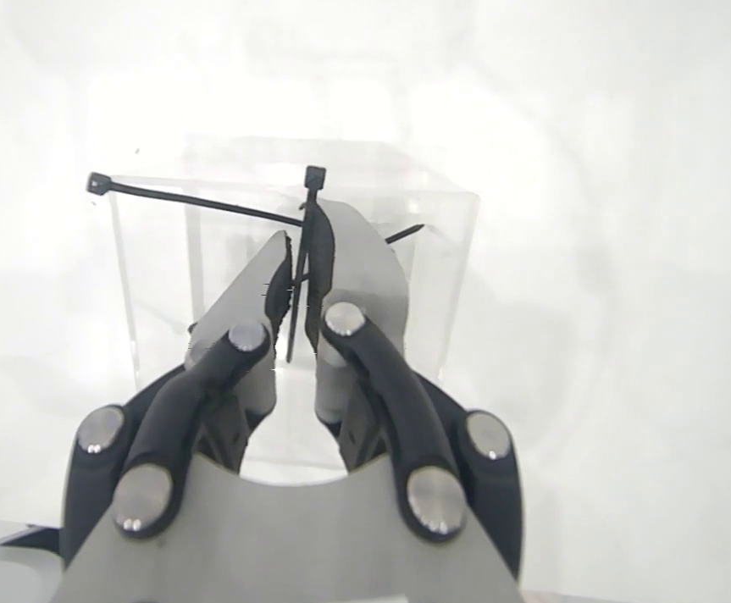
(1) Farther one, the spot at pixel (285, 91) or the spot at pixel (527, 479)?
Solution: the spot at pixel (527, 479)
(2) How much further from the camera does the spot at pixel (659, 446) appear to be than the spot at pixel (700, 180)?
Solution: around 5.3 cm
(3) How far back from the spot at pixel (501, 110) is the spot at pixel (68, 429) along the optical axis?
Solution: around 6.0 cm
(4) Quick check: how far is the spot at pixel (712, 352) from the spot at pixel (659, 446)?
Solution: around 4.5 cm
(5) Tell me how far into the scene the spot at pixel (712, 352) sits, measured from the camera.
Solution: around 16.2 cm
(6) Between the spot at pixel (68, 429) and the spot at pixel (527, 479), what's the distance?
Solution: around 21.4 cm
